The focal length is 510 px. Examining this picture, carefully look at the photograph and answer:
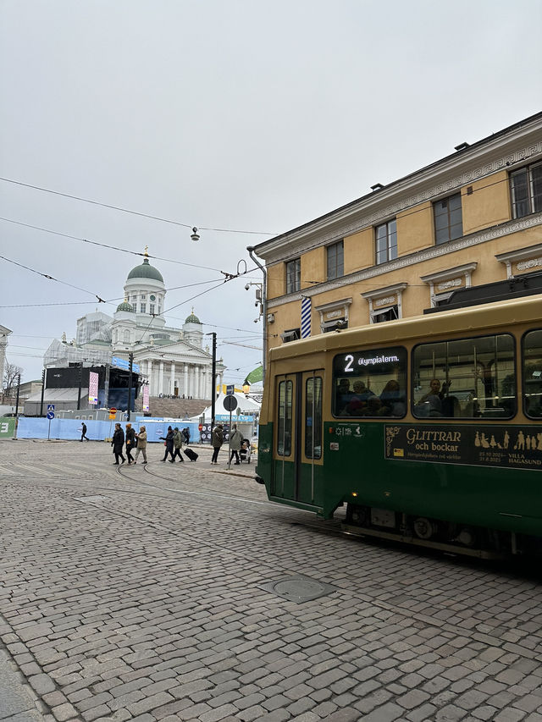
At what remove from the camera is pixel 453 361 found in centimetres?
648

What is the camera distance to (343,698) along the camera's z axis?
10.9ft

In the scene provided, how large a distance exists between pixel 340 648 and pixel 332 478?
154 inches

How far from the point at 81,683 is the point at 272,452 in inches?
243

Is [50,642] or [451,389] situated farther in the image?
[451,389]

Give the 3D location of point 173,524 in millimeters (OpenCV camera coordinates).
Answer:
(-1699, 2839, 8844)

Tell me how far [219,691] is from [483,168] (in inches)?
702

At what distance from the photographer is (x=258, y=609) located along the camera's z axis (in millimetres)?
4848

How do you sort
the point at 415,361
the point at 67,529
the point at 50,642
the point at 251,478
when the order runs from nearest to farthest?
the point at 50,642
the point at 415,361
the point at 67,529
the point at 251,478

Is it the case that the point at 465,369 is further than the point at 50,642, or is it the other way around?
the point at 465,369

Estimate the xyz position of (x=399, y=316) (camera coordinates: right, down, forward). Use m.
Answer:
(4.96, -1.73, 19.67)

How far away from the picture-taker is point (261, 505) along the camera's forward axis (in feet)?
37.5

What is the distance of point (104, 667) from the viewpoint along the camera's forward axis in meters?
3.71

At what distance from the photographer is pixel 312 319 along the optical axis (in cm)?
2295

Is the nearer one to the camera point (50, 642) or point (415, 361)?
point (50, 642)

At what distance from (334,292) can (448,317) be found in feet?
51.6

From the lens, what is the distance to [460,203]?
58.7 feet

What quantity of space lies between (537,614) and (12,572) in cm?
571

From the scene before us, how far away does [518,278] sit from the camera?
680 centimetres

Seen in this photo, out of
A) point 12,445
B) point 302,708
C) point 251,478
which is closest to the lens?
point 302,708

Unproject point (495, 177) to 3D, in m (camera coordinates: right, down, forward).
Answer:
(7.40, -6.05, 16.77)

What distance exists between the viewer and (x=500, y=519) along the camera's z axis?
229 inches

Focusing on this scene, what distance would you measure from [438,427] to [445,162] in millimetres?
14201
